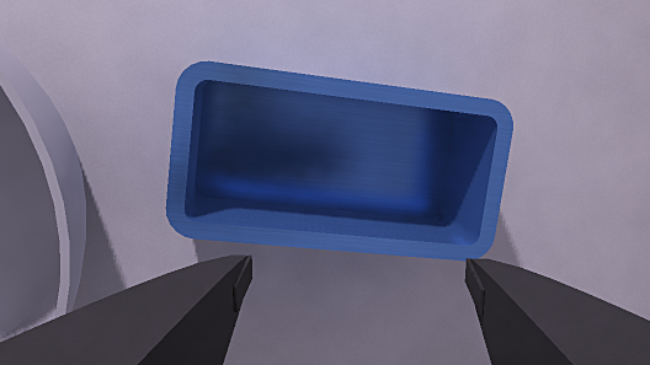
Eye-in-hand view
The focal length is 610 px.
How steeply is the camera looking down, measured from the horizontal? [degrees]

78

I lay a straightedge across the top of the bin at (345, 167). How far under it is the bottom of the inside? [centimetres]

4.6

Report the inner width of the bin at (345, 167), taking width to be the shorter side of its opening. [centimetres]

4.8

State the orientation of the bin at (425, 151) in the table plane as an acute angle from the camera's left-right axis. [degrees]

7

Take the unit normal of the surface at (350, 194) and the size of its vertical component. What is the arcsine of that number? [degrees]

90

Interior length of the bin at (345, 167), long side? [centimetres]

10.7

